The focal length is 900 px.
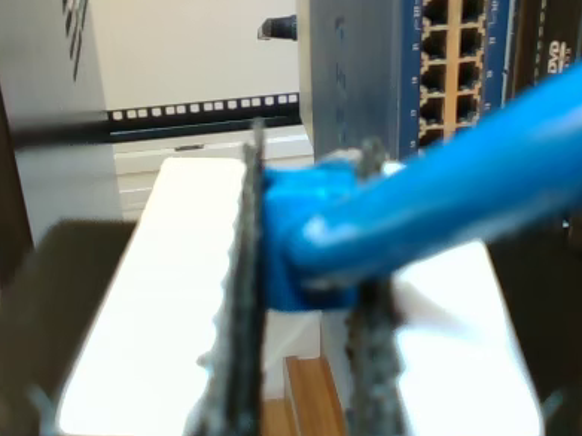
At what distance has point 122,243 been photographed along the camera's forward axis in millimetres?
92

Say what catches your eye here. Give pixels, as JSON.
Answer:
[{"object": "blue cable", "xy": [548, 134]}]

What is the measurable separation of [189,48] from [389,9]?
8.563 feet

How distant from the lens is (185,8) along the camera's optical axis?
2.873 m

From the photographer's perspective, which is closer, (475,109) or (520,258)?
(520,258)

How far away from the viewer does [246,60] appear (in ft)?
9.657

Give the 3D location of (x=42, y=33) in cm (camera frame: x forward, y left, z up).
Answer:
(43.8, 11.8, 8.8)

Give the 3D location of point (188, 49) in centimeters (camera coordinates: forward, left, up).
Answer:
(289.9, 32.7, 53.7)

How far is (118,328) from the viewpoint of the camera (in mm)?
77

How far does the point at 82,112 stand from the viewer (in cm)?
57.6

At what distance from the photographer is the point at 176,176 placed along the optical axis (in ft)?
0.347

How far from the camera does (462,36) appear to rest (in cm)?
35.1

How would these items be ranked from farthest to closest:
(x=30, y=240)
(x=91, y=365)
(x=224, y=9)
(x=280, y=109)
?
(x=224, y=9) → (x=280, y=109) → (x=30, y=240) → (x=91, y=365)

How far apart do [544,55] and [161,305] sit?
0.987 feet

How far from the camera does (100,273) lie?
8.6 cm

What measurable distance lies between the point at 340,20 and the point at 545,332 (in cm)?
40.2

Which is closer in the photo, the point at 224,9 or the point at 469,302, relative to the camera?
the point at 469,302

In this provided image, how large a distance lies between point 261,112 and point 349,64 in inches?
26.10
